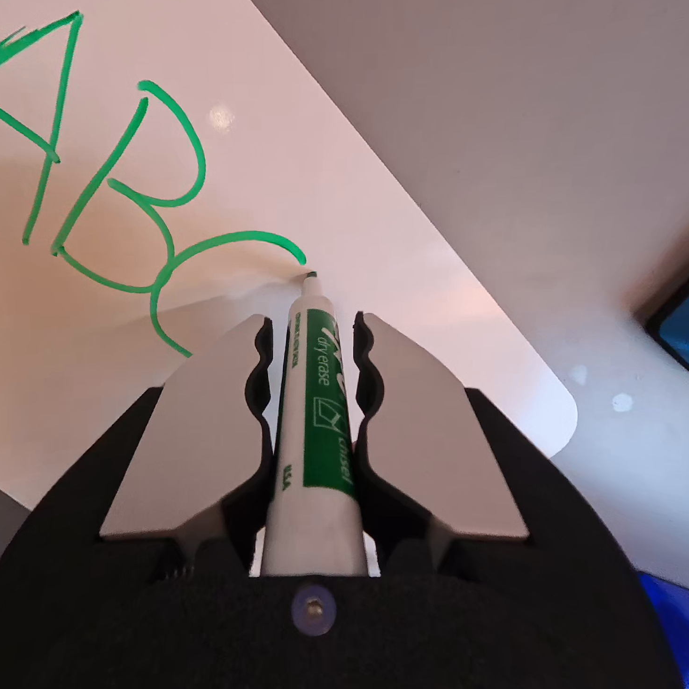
lens-to-pixel [603, 386] distance - 0.187 meters
pixel [670, 336] depth beyond pixel [42, 236] - 0.028 meters
pixel [60, 50]-pixel [147, 491] closer to camera - pixel [147, 491]
pixel [467, 75] depth - 0.144 meters
pixel [16, 514] z distance from camera - 0.176 meters
point-to-point distance pixel [467, 75]–pixel [147, 491] - 0.168 meters
Distance (pixel [16, 514], pixel [670, 336]) - 0.313 meters
